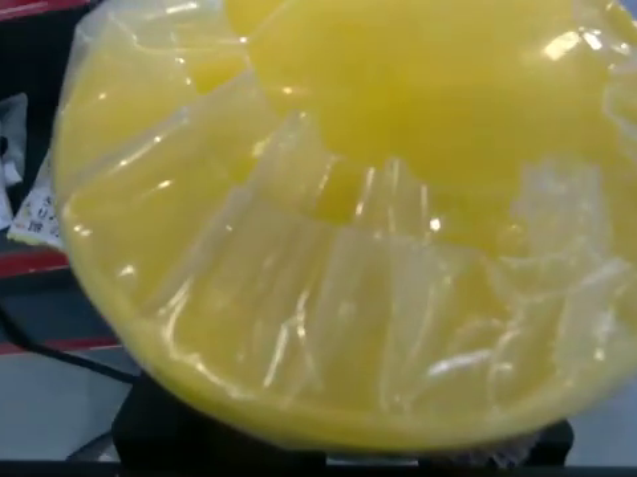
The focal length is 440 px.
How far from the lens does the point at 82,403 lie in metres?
0.964

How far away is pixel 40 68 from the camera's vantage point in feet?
2.208

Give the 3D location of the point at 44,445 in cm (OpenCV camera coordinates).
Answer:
(-62.3, 47.4, 93.9)

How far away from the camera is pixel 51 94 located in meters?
0.718

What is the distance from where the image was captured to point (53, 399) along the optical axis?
0.972m

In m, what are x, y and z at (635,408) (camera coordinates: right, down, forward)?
(0.665, 0.361, 0.984)

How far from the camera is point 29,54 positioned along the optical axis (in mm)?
649

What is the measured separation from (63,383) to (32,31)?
0.773 meters

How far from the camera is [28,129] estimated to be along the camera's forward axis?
70.8 cm

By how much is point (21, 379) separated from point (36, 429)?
12.7 centimetres

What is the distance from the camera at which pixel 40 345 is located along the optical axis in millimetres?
1003

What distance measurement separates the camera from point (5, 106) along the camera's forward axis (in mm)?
697

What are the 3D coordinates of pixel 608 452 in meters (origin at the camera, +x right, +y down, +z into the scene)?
(0.595, 0.443, 0.955)

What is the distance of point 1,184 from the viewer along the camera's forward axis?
63.9 centimetres

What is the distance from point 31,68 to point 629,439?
4.405ft
